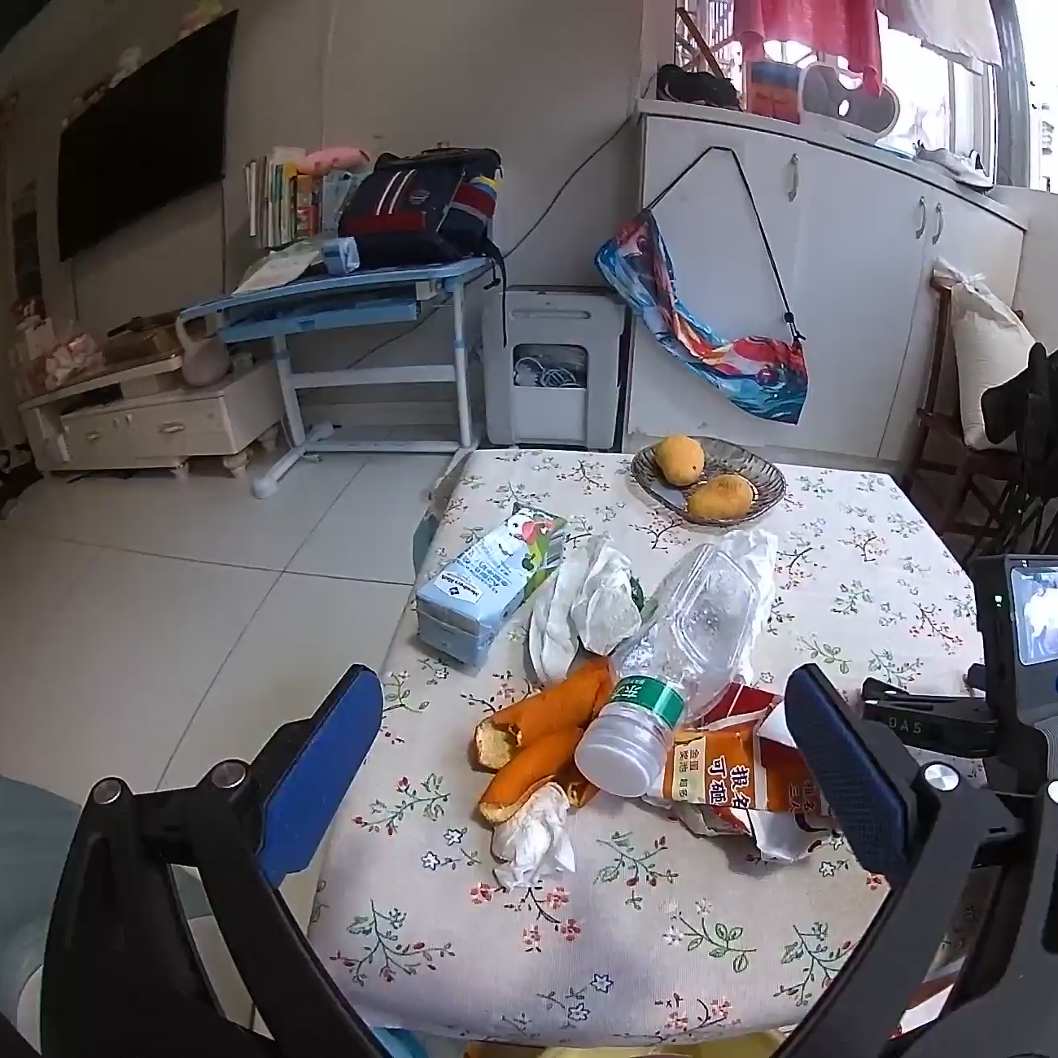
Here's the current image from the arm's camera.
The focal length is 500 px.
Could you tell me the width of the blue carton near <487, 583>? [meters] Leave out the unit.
0.050
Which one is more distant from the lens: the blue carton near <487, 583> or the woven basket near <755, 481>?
woven basket
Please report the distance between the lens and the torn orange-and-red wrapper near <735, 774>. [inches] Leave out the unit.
7.7
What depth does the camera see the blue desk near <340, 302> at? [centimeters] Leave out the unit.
94.7
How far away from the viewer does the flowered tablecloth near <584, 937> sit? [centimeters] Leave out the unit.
16.8
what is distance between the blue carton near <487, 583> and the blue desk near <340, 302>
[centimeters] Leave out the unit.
97.6
